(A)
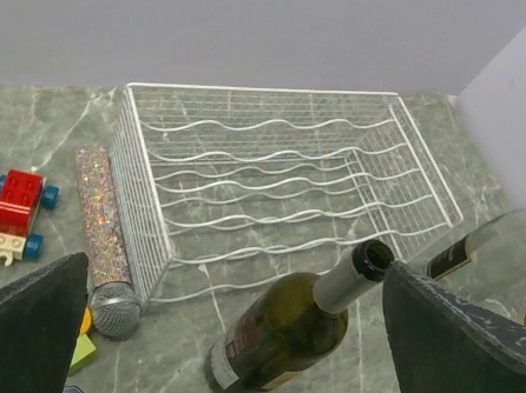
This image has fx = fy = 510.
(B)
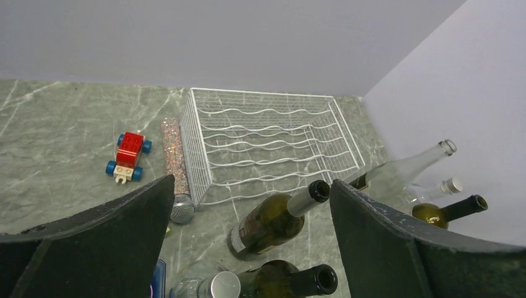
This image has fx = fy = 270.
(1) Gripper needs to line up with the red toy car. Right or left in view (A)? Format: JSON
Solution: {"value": "left"}
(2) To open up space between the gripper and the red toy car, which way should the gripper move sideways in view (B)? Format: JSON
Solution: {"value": "right"}
